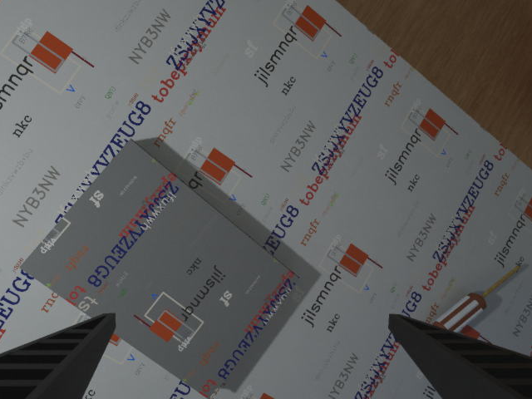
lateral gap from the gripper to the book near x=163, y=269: Left: 5.7 centimeters
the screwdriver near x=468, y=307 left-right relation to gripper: Right
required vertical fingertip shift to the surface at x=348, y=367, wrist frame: Down: 15.8 centimeters
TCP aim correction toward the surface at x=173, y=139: Left: 5.1 centimeters; up: 6.5 centimeters
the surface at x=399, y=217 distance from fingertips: 31.8 centimeters
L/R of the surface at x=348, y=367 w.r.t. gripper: Right
